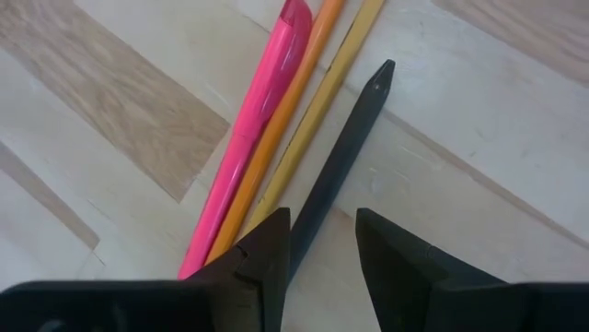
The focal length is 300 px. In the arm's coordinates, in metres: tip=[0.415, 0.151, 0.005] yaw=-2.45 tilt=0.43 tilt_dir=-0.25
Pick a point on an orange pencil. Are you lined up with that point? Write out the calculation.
Orange pencil: at (288, 101)
Spot straight below the gripper: (329, 211)
Offset right in the image ≈ -0.017 m
Offset up in the image ≈ 0.047 m
Image right, in the arm's axes = (cos(yaw), sin(yaw)) = (cos(-2.45), sin(-2.45)) = (-0.770, -0.638)
Image up, in the arm's axes = (-sin(yaw), cos(yaw)) = (0.638, -0.770)
Move = offset right × image right + offset up × image up = -0.017 × (-0.770, -0.638) + 0.047 × (0.638, -0.770) = (0.043, -0.025) m
Target = tip + move = (0.415, 0.151) + (0.043, -0.025) = (0.458, 0.126) m
Distance to move = √(0.043² + (-0.025)²) = 0.050 m
Lined up (within 0.02 m)? 0.050 ≥ 0.02, so no
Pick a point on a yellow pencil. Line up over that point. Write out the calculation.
Yellow pencil: at (328, 101)
Spot straight below the gripper: (329, 211)
Offset right in the image ≈ -0.001 m
Offset up in the image ≈ 0.046 m
Image right, in the arm's axes = (cos(yaw), sin(yaw)) = (cos(-2.45), sin(-2.45)) = (-0.770, -0.638)
Image up, in the arm's axes = (-sin(yaw), cos(yaw)) = (0.638, -0.770)
Move = offset right × image right + offset up × image up = -0.001 × (-0.770, -0.638) + 0.046 × (0.638, -0.770) = (0.030, -0.035) m
Target = tip + move = (0.415, 0.151) + (0.030, -0.035) = (0.445, 0.116) m
Distance to move = √(0.030² + (-0.035)²) = 0.046 m
Lined up before the move (within 0.02 m)? 0.046 ≥ 0.02, so no
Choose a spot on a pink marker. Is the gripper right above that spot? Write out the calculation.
Pink marker: at (258, 129)
Spot straight below the gripper: (329, 211)
Offset right in the image ≈ -0.030 m
Offset up in the image ≈ 0.034 m
Image right, in the arm's axes = (cos(yaw), sin(yaw)) = (cos(-2.45), sin(-2.45)) = (-0.770, -0.638)
Image up, in the arm's axes = (-sin(yaw), cos(yaw)) = (0.638, -0.770)
Move = offset right × image right + offset up × image up = -0.030 × (-0.770, -0.638) + 0.034 × (0.638, -0.770) = (0.045, -0.007) m
Target = tip + move = (0.415, 0.151) + (0.045, -0.007) = (0.460, 0.144) m
Distance to move = √(0.045² + (-0.007)²) = 0.046 m
Lined up (within 0.02 m)? 0.046 ≥ 0.02, so no
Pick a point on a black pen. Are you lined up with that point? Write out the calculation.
Black pen: at (340, 166)
Spot straight below the gripper: (329, 211)
Offset right in the image ≈ 0.005 m
Offset up in the image ≈ 0.019 m
Image right, in the arm's axes = (cos(yaw), sin(yaw)) = (cos(-2.45), sin(-2.45)) = (-0.770, -0.638)
Image up, in the arm's axes = (-sin(yaw), cos(yaw)) = (0.638, -0.770)
Move = offset right × image right + offset up × image up = 0.005 × (-0.770, -0.638) + 0.019 × (0.638, -0.770) = (0.008, -0.018) m
Target = tip + move = (0.415, 0.151) + (0.008, -0.018) = (0.423, 0.133) m
Distance to move = √(0.008² + (-0.018)²) = 0.01970 m
Lined up (within 0.02 m)? 0.01970 < 0.02, so yes
